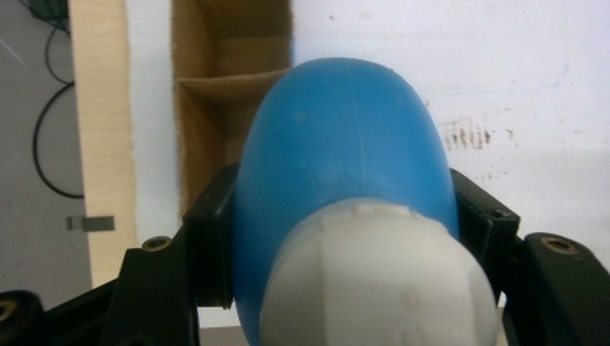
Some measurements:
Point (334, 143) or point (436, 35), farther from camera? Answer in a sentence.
It's point (436, 35).
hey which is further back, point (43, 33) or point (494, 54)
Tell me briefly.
Probably point (43, 33).
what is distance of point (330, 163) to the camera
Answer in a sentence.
It's roughly 7.3 centimeters from the lens.
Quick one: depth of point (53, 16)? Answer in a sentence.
It's roughly 107.2 centimeters from the lens.
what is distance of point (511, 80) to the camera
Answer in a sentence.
Its depth is about 42.5 centimeters.
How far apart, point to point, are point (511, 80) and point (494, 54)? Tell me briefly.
Around 4.3 centimeters.
